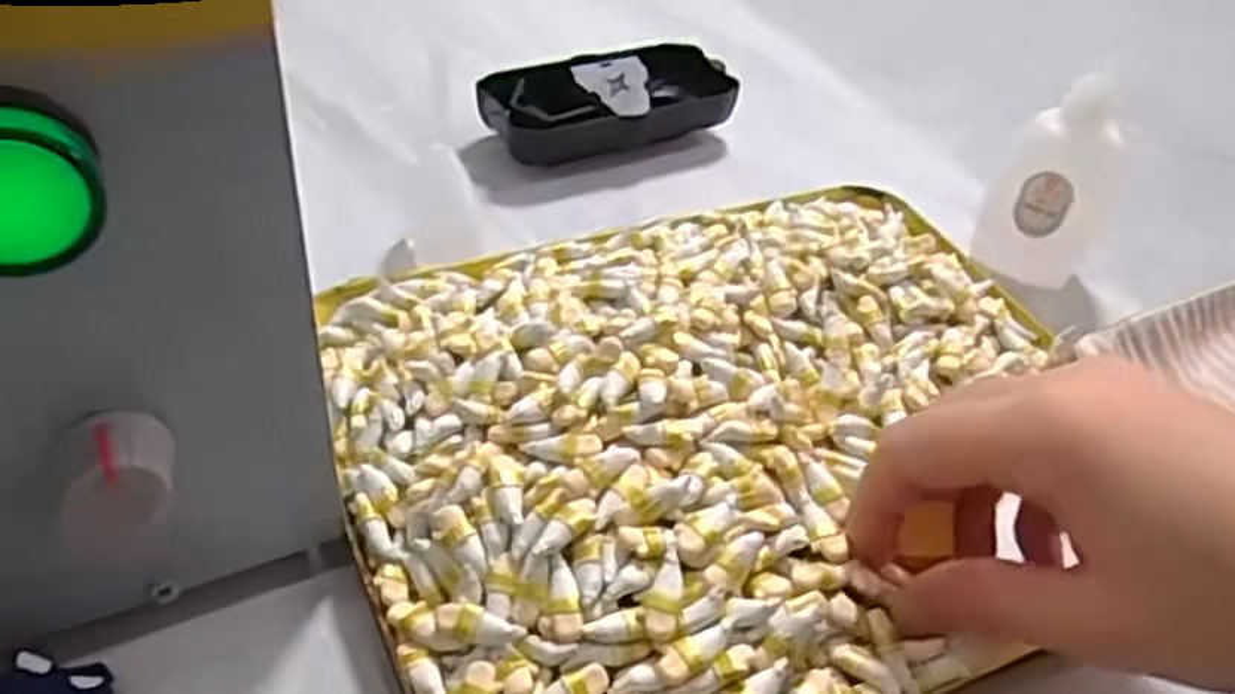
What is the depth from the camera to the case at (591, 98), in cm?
44.5
